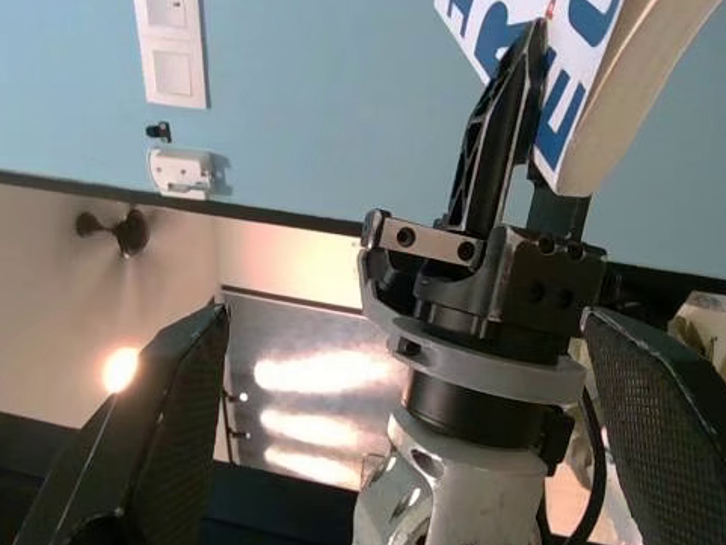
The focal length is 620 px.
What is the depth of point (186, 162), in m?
0.793
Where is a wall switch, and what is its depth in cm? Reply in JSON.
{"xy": [183, 172], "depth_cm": 80.6}
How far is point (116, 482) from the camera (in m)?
0.068
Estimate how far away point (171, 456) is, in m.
0.077
